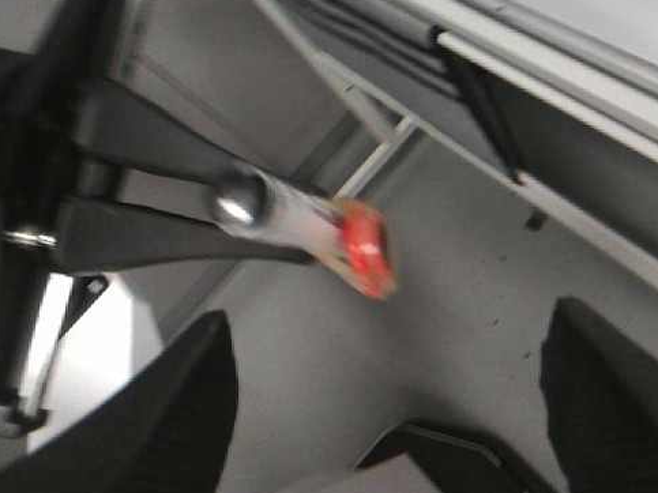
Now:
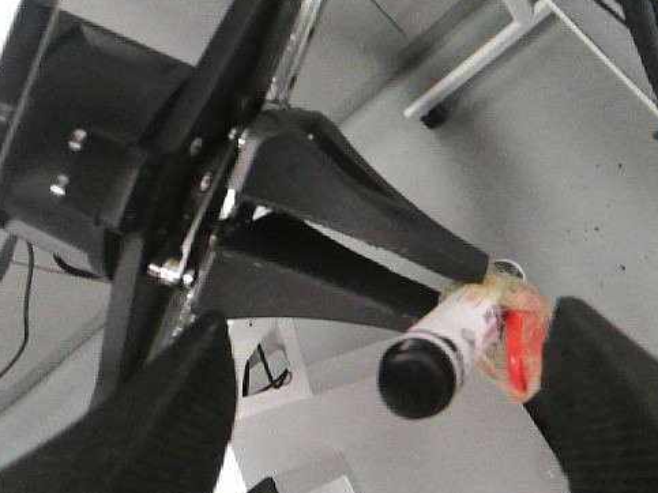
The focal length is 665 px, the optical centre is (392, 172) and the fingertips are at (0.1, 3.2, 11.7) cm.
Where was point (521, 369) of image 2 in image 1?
[361, 255]
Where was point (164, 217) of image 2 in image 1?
[20, 186]
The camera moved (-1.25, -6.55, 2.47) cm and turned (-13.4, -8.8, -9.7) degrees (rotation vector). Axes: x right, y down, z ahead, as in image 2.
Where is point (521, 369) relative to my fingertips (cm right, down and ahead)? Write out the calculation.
Same point in image 1: (361, 255)
Lens distortion: small
With the camera's turn undone = (361, 255) rotated by (13.4, 8.8, 9.7) degrees = (463, 101)
Shift in y = 101 - 369 = -268 px
Pixels from centre = 101 - 172 = -71 px
Depth = (focal length * move down - pixels from centre * move ahead) / shift = (665 * (-6.55) - (-71) * 2.47) / (-268) = (-4355.75 - (-175.37)) / (-268) = -4180.38 / (-268) = 15.6 cm
Right of the camera = (x - centre x) * depth / focal length = (521 - 392) * 15.6 / 665 = 3.0 cm
Down from the camera = (y - centre y) * depth / focal length = (369 - 172) * 15.6 / 665 = 4.6 cm
Offset = (right, down, depth) - fingertips = (3.0, 4.6, 15.6) - (0.1, 3.2, 11.7) = (2.9, 1.4, 3.9) cm
If I closed now, would that point be between the fingertips? no
